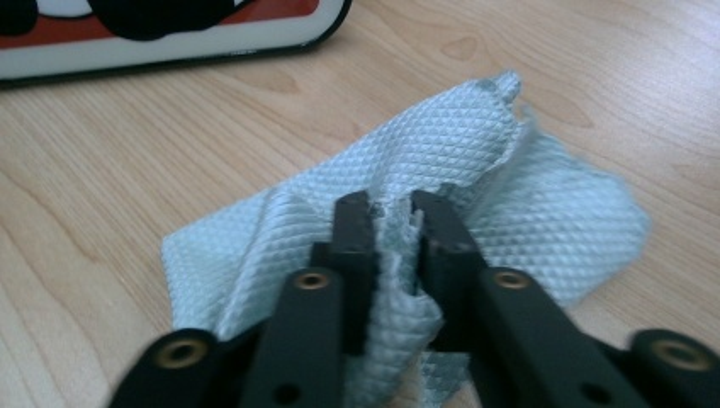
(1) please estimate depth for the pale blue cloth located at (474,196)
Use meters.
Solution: About 0.097 m.
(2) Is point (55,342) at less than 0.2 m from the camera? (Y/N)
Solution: Y.
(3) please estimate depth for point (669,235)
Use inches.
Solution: The camera is 4.6 in from point (669,235).
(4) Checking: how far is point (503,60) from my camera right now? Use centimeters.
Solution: About 14.6 cm from the camera.
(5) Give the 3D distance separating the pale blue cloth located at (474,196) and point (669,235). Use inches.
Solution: Looks like 2.8 in.
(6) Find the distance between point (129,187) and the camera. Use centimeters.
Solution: Estimated at 13.5 cm.
